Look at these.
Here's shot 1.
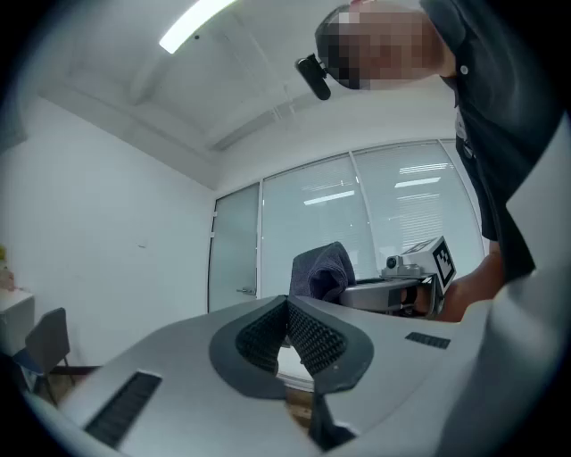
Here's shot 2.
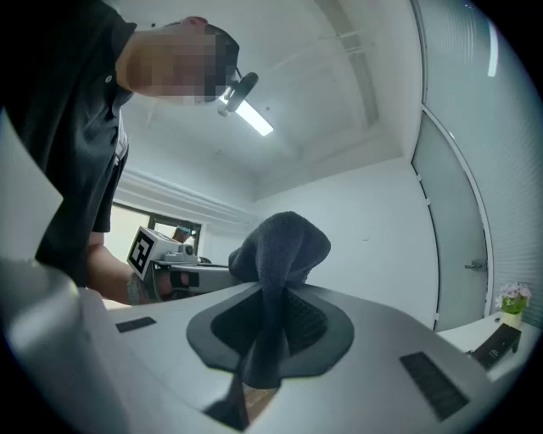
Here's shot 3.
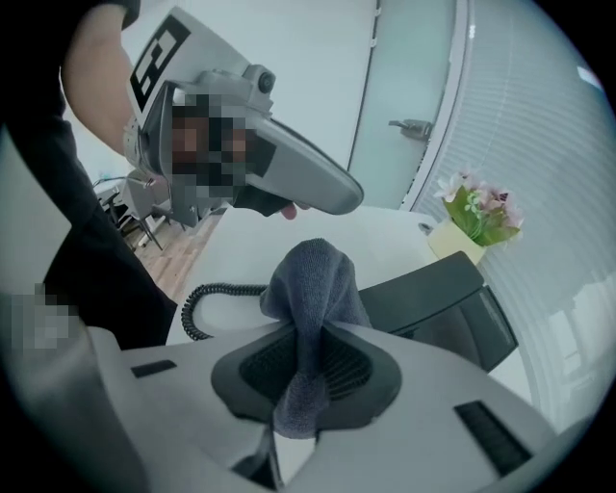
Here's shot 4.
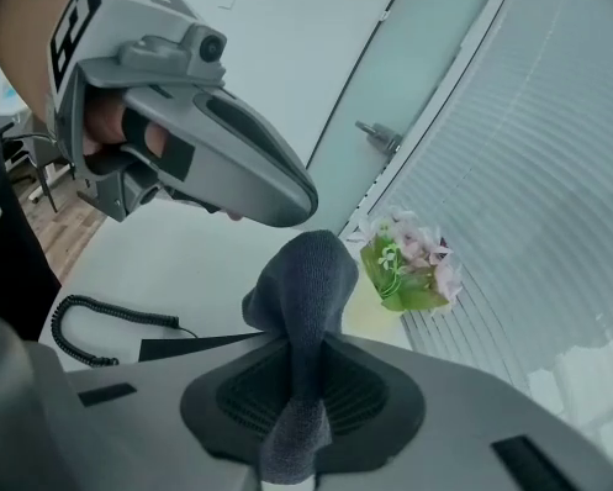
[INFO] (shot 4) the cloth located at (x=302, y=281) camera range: 0.10 m
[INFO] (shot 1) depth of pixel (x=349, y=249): 1.06 m
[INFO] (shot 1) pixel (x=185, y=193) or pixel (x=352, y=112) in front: Pixel (x=352, y=112)
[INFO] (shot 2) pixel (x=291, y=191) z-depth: 2.50 m
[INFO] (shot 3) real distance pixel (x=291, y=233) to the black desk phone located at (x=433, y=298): 0.23 m
